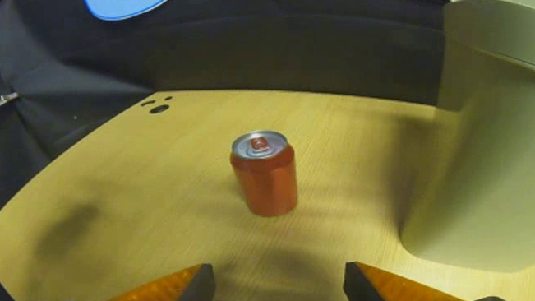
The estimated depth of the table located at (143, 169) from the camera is 15.3 inches.
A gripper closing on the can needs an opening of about 2.4 inches.
